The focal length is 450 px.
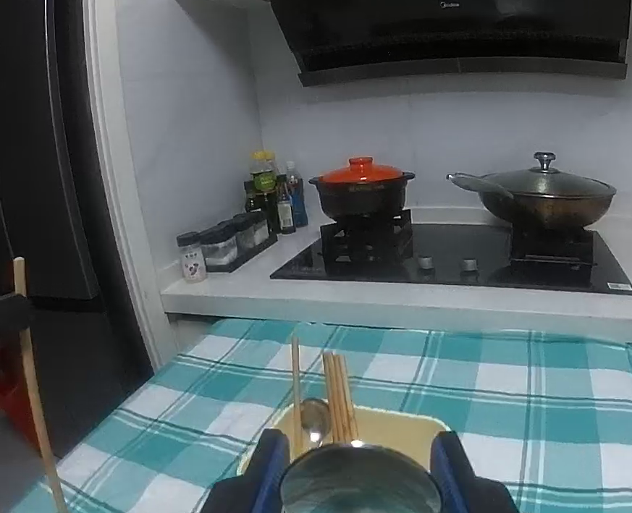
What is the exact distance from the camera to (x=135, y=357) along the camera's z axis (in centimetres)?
100.2

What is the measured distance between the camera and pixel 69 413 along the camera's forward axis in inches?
52.21

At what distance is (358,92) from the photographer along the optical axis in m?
1.242

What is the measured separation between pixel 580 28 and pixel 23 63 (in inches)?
53.40

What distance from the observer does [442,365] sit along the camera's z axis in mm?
651

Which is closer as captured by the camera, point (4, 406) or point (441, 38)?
point (441, 38)

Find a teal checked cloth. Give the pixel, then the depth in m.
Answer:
(546, 401), 0.520 m

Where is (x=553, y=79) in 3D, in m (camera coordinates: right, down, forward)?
(0.615, -0.503, 1.008)

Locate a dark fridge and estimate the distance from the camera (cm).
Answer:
[3,148], 102.5 cm

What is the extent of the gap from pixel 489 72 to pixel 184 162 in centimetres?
82.8

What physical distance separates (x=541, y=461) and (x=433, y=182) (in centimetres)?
94.0

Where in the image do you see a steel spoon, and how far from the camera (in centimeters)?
[358,499], 10.3 centimeters

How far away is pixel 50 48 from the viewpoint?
828 millimetres

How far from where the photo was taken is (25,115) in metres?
0.935

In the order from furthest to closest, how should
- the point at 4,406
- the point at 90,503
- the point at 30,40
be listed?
the point at 4,406 → the point at 30,40 → the point at 90,503

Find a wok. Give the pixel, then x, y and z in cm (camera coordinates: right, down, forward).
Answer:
(539, 195), at (41.7, -12.7, 76.3)

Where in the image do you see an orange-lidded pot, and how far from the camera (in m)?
(362, 184), 0.966 m

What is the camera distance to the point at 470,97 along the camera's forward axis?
3.674 ft

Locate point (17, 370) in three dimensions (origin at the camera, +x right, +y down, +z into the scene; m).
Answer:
(-1.237, 0.409, 1.482)

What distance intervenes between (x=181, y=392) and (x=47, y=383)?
1.021 metres

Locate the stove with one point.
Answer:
[452,260]

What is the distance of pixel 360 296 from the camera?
81.0cm

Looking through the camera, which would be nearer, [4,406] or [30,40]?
[30,40]
